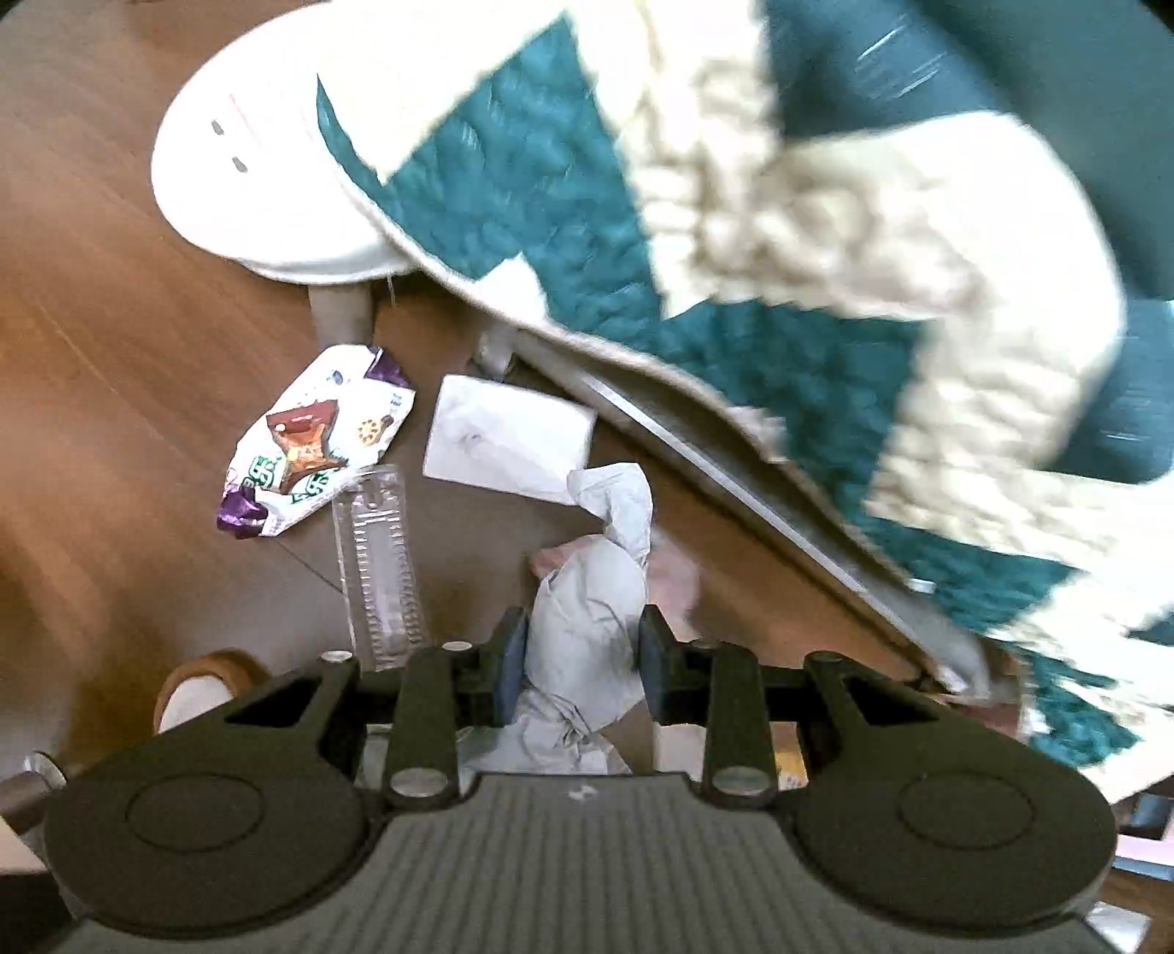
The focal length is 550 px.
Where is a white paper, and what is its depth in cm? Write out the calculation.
Position in the image: (495, 435)
Endpoints: (432, 423), (586, 455)
Span in pixels = sqrt((586 - 432)^2 + (455 - 423)^2) = 157 px
True span: about 12.5 cm
Depth = focal length * true span / span in pixels = 550 * 12.5 / 157 = 43.8 cm
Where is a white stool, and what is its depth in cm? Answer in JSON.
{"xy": [242, 166], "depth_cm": 24.3}
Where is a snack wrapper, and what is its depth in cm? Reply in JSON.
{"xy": [332, 425], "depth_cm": 37.7}
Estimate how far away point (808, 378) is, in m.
0.200
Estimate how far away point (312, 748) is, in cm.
6.1
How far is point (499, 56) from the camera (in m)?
0.128
